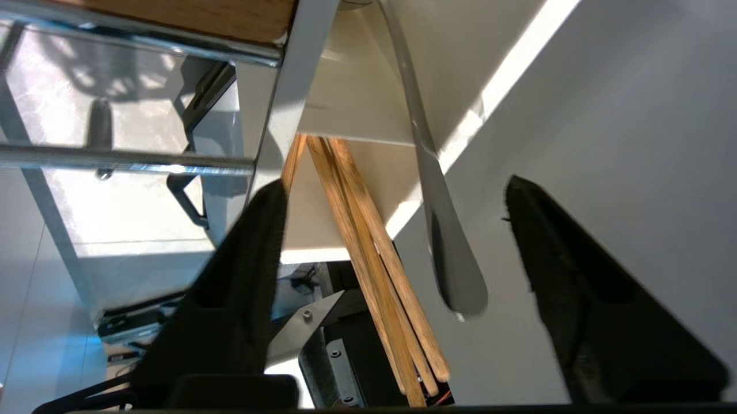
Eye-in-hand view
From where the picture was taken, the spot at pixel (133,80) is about 705 millimetres away.
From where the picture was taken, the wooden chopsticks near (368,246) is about 199 millimetres away.
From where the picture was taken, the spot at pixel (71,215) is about 921 millimetres away.
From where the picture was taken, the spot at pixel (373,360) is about 399 millimetres away.
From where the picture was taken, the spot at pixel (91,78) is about 682 millimetres away.
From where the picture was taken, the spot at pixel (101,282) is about 1180 millimetres away.
